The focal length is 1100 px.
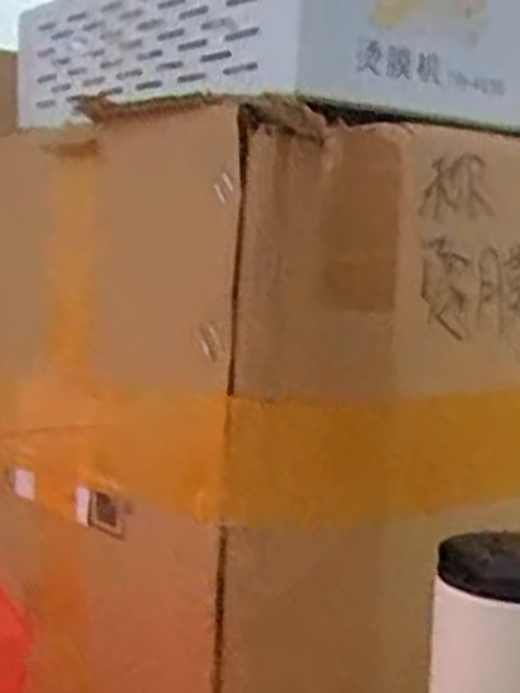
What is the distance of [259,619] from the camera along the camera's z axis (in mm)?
518

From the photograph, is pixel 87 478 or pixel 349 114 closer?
pixel 349 114

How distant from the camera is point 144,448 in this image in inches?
21.58

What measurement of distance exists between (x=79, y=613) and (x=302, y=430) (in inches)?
6.01

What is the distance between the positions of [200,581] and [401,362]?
139mm

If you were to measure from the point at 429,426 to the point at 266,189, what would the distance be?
14.8cm

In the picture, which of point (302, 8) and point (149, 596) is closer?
point (302, 8)

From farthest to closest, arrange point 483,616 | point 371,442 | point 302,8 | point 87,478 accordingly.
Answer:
1. point 87,478
2. point 371,442
3. point 302,8
4. point 483,616

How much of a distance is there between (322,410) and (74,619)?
16.9cm

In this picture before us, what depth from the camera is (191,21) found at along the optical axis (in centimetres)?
55.3

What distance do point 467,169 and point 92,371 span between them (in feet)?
0.73

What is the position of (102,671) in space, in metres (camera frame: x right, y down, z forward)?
(-0.079, 0.163, 0.559)

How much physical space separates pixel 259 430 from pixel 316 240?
9.1cm

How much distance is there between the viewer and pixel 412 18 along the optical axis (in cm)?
51.9

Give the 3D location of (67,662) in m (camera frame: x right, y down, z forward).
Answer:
(-0.097, 0.160, 0.562)

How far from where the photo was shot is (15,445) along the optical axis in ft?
2.14

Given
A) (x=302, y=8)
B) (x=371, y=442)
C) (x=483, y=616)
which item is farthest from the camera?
(x=371, y=442)

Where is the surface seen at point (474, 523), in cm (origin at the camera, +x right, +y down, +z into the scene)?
(11.2, 9.3, 56.7)

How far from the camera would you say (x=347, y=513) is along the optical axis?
535 mm

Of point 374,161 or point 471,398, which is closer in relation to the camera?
point 374,161

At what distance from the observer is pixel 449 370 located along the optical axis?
537mm

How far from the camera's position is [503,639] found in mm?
413

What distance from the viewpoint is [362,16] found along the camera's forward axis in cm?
50.0
